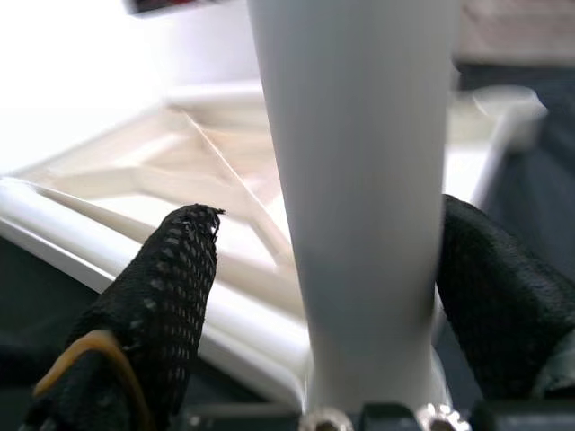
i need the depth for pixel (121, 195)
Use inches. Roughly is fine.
approx. 15 in
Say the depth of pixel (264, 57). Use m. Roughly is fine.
approx. 0.06 m
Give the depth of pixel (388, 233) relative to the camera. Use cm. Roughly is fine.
approx. 7 cm
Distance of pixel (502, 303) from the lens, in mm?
approx. 62 mm
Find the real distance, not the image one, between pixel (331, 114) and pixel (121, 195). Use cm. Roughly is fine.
approx. 38 cm
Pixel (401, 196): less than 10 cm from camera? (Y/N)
Y
